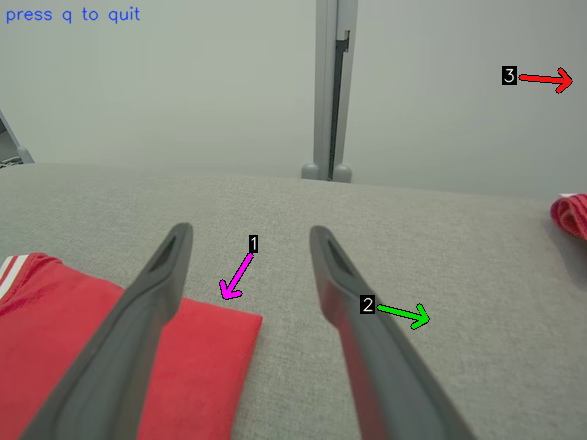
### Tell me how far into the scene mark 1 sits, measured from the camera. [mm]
237 mm

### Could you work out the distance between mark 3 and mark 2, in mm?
530 mm

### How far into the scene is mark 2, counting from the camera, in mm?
226 mm

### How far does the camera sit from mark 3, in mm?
507 mm

